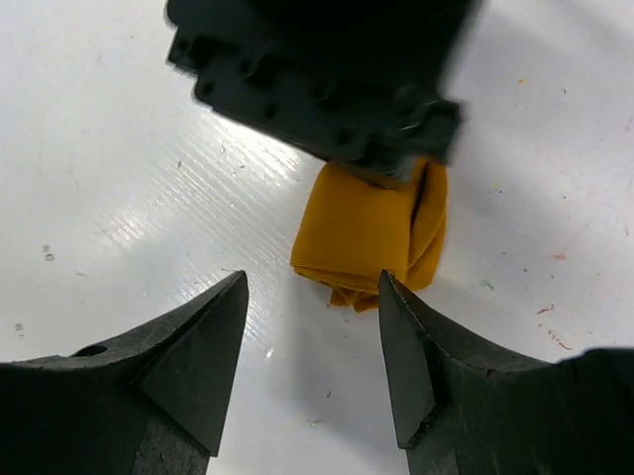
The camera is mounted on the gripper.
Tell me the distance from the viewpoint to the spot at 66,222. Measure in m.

0.21

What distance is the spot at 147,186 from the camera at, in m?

0.21

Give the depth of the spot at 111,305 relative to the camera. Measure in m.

0.20

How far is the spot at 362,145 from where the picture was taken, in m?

0.09

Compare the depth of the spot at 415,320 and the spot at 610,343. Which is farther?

spot at 610,343

